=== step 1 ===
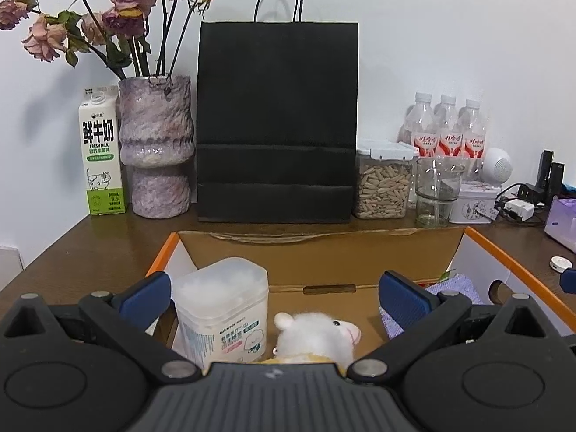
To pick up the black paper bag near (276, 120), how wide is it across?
approx. 25.2 centimetres
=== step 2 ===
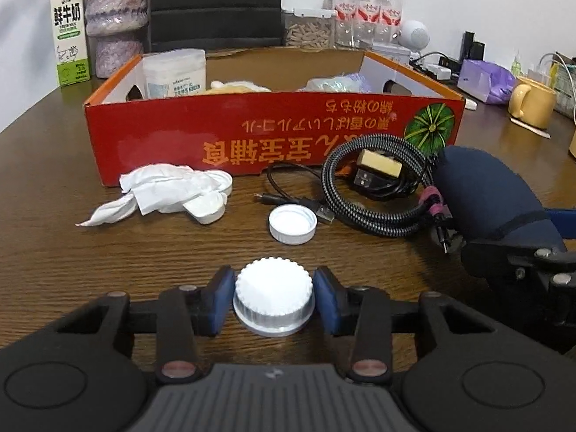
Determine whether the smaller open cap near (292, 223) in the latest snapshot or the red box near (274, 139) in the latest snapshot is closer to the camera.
the smaller open cap
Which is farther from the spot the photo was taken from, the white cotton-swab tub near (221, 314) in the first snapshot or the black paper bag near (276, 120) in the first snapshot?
the black paper bag
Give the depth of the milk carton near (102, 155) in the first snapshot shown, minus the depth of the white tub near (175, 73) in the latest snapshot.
22.6 centimetres
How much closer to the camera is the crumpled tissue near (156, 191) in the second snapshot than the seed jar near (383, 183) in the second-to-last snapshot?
32.8 centimetres
